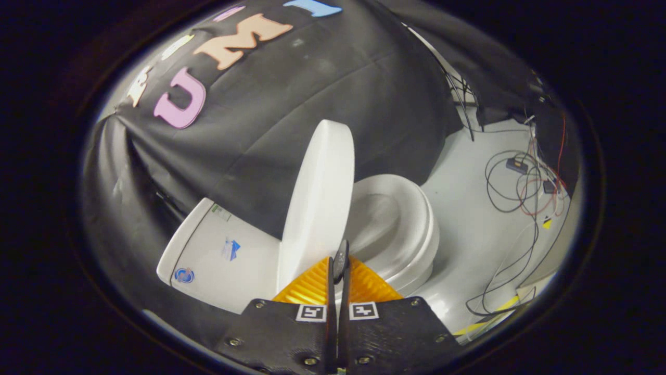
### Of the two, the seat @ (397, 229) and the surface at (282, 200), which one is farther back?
surface at (282, 200)

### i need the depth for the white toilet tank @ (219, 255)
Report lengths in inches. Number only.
13.1

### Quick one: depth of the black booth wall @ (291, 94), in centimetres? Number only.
52.8

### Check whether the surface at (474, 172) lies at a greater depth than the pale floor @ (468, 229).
Yes.

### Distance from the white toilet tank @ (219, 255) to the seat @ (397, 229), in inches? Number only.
17.2

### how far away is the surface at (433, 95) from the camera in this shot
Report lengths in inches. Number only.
23.6

